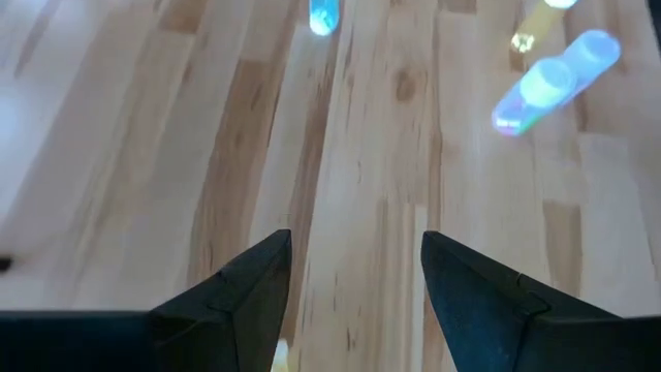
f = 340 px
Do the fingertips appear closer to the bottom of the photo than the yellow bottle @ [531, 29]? yes
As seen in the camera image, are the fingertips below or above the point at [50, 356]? above
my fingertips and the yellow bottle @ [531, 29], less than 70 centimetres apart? yes
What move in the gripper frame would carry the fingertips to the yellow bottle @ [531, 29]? 16.8 centimetres to the right / 8.9 centimetres up / 23.3 centimetres forward
